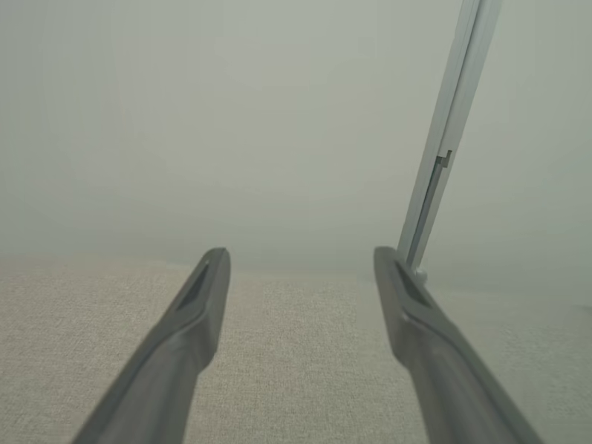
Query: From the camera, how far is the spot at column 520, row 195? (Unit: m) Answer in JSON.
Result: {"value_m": 0.740}
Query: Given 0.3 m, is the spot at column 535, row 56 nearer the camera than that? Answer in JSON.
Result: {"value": false}
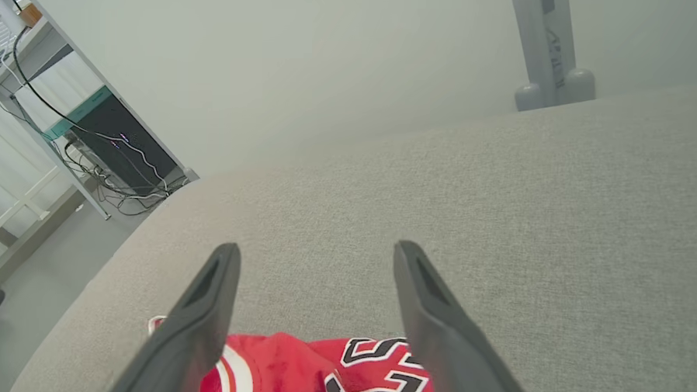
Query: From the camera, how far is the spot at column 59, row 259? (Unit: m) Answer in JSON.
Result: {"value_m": 1.651}
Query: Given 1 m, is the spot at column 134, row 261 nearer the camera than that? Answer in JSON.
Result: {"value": true}
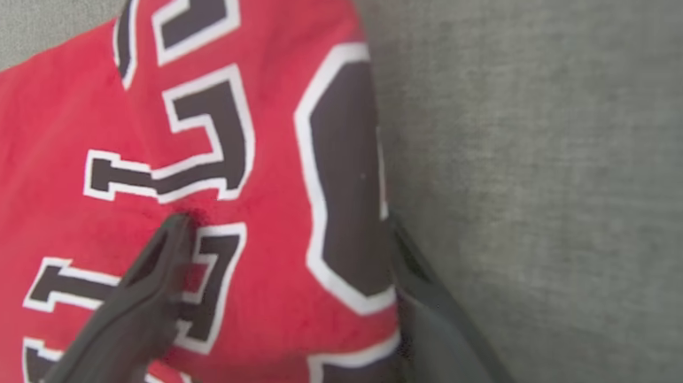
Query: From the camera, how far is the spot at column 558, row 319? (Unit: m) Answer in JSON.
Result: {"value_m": 0.072}
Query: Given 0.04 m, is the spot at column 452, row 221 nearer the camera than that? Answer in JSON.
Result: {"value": false}
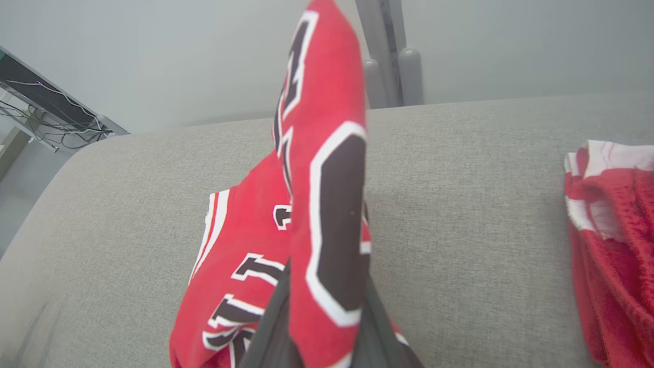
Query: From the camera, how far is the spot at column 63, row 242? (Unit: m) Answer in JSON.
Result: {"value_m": 0.381}
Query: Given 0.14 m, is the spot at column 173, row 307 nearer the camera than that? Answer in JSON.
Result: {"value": false}
